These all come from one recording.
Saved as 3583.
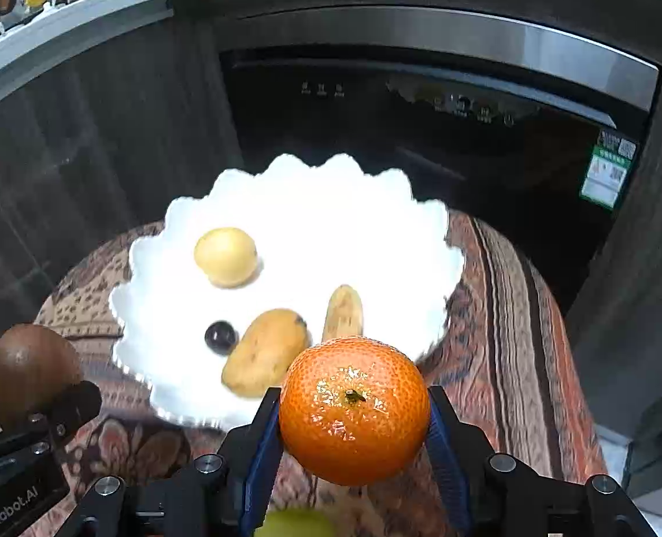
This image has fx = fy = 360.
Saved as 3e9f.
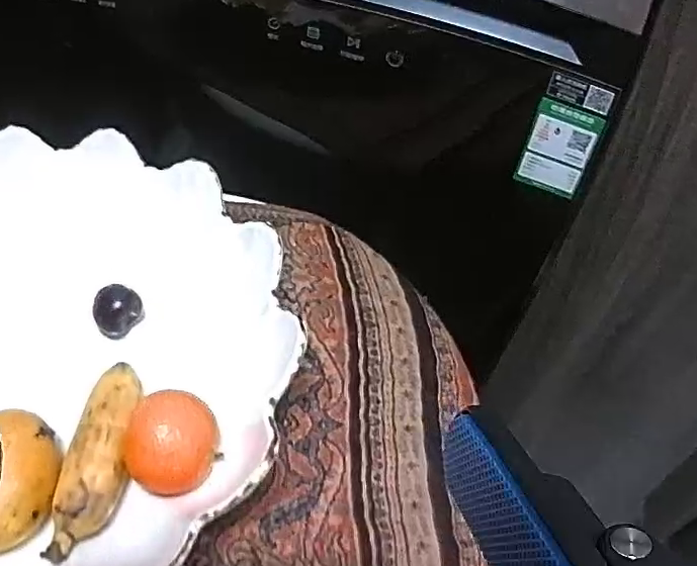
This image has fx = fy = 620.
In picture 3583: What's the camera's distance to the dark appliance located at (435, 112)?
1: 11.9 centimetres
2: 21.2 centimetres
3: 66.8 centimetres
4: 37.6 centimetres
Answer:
4: 37.6 centimetres
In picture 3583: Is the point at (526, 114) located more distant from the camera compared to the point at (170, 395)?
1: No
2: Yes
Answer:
2: Yes
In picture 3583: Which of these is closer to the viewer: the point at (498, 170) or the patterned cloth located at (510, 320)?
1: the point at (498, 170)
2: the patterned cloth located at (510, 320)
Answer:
2: the patterned cloth located at (510, 320)
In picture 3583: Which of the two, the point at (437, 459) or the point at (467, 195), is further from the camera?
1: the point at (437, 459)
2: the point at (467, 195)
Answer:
2: the point at (467, 195)
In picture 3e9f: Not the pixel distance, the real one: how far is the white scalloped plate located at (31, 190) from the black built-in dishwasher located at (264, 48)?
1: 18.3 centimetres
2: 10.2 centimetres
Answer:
1: 18.3 centimetres
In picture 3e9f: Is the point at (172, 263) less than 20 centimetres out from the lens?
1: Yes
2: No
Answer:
2: No
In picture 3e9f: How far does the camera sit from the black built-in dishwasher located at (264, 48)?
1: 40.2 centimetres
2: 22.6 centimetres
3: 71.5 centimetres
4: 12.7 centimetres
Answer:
1: 40.2 centimetres
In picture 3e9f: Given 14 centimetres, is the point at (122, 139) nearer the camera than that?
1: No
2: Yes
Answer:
1: No
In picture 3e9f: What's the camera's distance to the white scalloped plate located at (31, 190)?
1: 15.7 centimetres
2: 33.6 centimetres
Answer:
2: 33.6 centimetres
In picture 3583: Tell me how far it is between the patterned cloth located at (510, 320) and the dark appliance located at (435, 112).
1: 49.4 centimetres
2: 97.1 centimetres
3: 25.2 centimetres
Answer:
3: 25.2 centimetres
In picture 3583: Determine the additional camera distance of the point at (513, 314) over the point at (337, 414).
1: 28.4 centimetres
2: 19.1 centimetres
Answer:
2: 19.1 centimetres
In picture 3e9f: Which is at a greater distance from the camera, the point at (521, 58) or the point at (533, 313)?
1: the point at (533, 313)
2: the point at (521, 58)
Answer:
1: the point at (533, 313)
